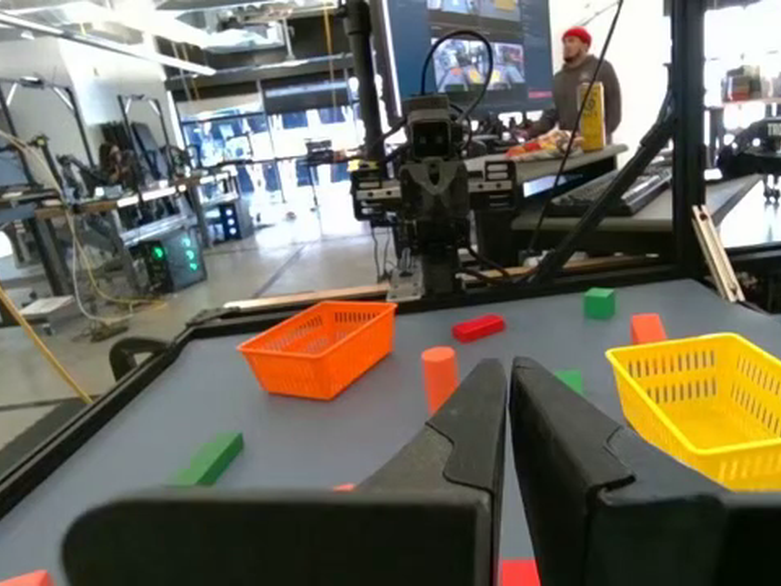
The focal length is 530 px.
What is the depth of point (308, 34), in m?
4.623
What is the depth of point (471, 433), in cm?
7.2
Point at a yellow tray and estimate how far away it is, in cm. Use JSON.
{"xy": [719, 404], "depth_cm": 43.4}
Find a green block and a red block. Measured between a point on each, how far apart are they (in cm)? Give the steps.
Green block: at (210, 463), depth ≈ 42.4 cm
Red block: at (485, 326), depth ≈ 64.1 cm
Offset across the image ≈ 25.5 cm
Depth offset = 64.1 − 42.4 = 21.7 cm
Total distance = √(offset across the image² + depth offset²) = √(25.5² + 21.7²) = 33.5 cm
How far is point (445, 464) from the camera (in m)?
0.064
